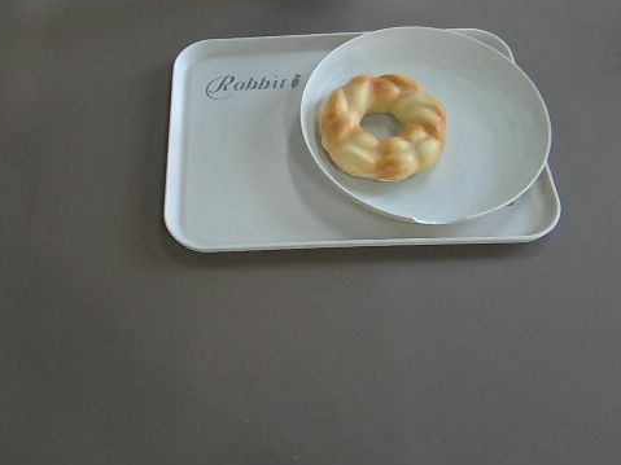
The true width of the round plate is 20 centimetres.
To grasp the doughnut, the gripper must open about 10 centimetres.
